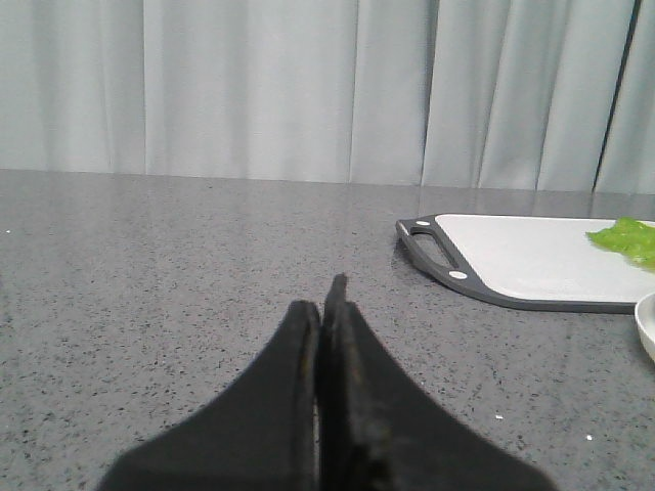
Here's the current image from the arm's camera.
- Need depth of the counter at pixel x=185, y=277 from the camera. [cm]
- approximately 42.1 cm
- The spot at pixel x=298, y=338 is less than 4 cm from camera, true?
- no
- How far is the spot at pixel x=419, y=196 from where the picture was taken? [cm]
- approximately 73.8 cm
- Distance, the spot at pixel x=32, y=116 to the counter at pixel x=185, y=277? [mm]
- approximately 508 mm
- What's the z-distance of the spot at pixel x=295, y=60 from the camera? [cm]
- approximately 74.3 cm
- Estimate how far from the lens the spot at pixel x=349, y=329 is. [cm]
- approximately 10.6 cm
